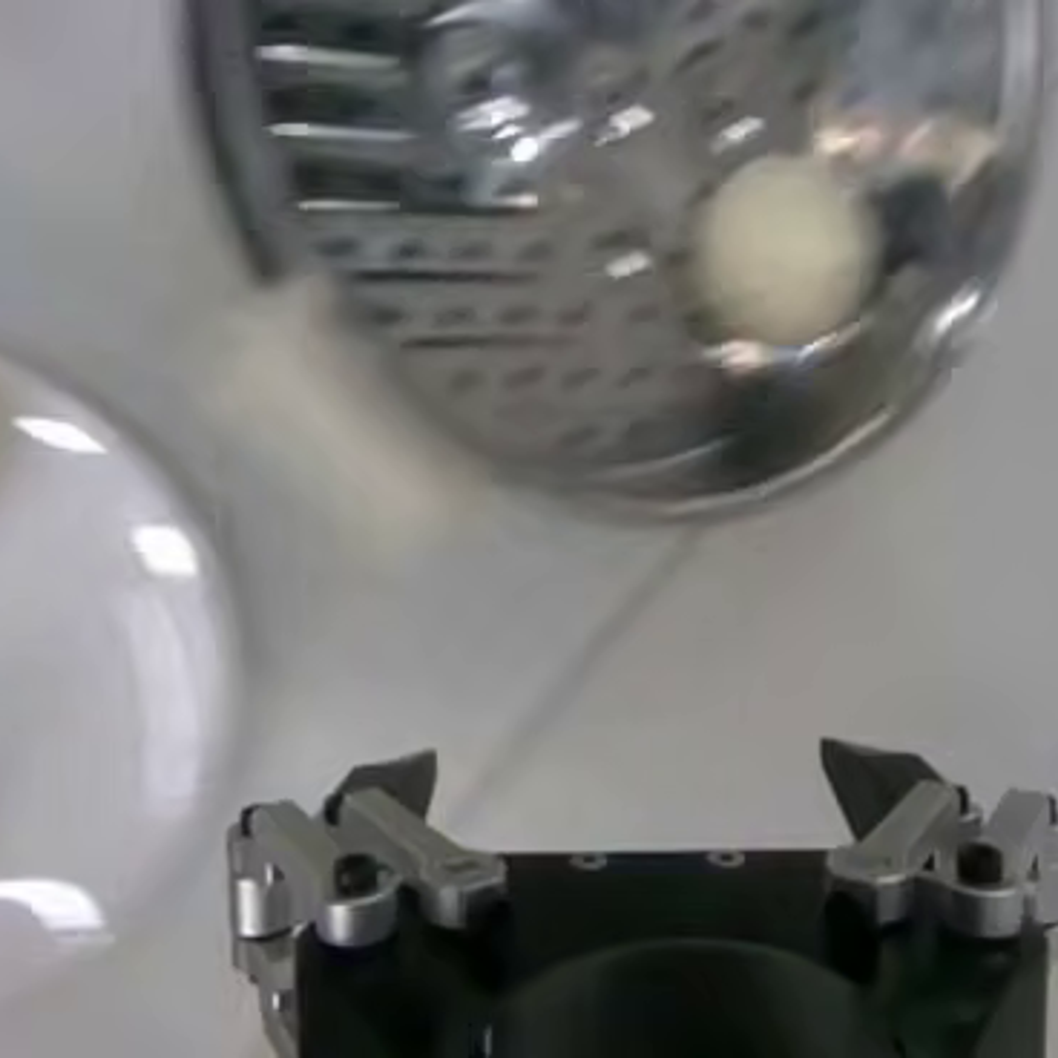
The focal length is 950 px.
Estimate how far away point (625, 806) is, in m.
0.597
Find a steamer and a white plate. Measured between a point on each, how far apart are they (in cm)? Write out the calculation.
Steamer: pixel (530, 317), depth ≈ 36.0 cm
White plate: pixel (96, 622), depth ≈ 43.4 cm
Gap in the image plane ≈ 23.8 cm
Depth gap = 43.4 − 36.0 = 7.4 cm
Total distance = √(gap in the image plane² + depth gap²) = √(23.8² + 7.4²) = 24.9 cm
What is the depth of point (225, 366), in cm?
27.4
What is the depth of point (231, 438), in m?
0.454
